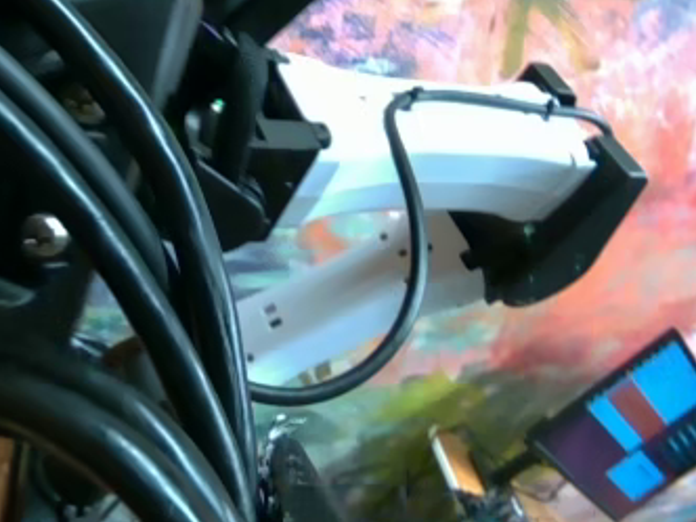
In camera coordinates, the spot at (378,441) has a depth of 5.3 feet.
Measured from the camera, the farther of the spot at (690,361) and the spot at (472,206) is the spot at (690,361).
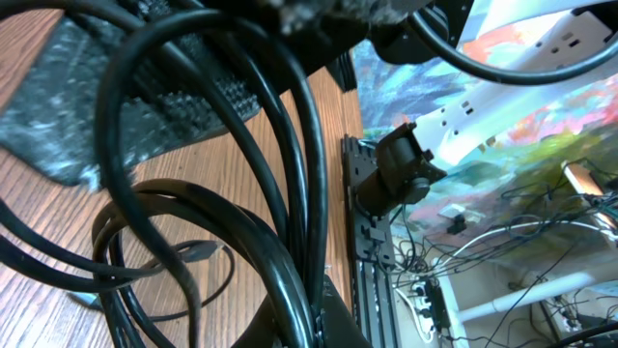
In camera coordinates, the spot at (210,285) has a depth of 1.1 feet.
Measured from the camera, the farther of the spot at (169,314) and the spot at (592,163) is the spot at (592,163).
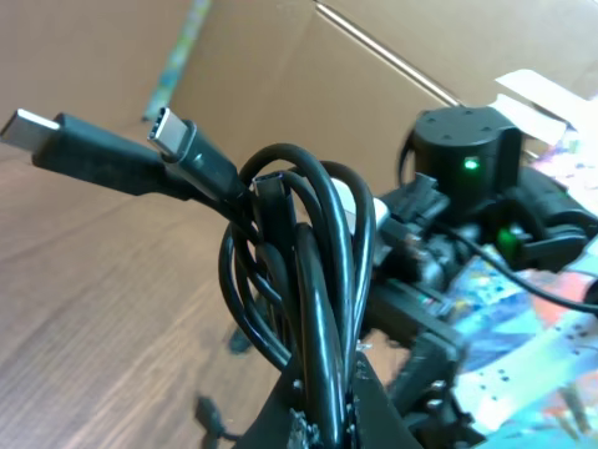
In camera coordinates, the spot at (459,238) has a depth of 0.9 feet.
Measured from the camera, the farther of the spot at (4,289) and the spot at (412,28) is the spot at (412,28).
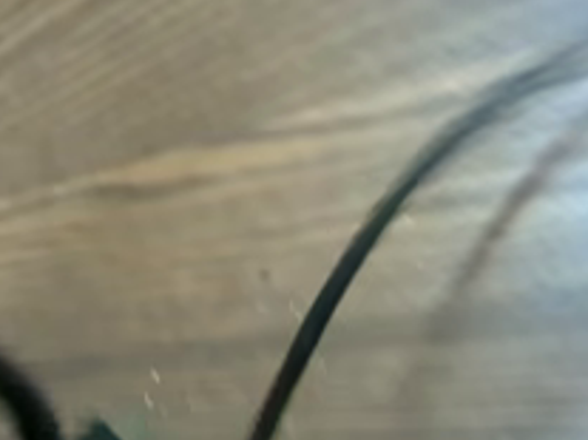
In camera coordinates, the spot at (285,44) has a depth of 1.1 feet.
